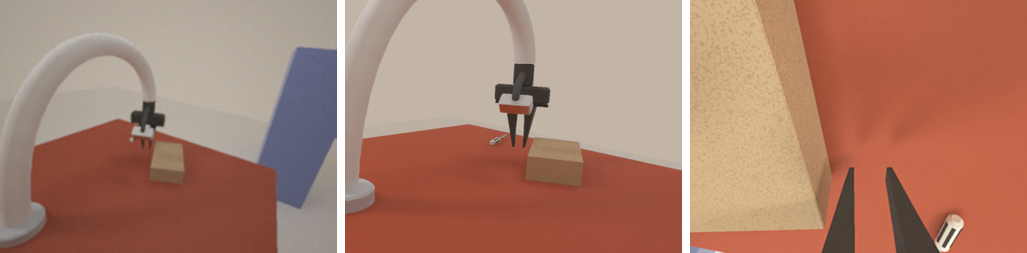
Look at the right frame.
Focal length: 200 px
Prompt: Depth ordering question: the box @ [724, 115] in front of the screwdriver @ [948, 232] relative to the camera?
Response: yes

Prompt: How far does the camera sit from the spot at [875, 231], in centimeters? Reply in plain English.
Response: Its depth is about 21.3 cm.

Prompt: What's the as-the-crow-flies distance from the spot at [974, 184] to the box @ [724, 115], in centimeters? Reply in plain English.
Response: Around 18.3 cm.

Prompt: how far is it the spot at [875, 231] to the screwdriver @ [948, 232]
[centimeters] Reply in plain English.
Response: ~7.0 cm

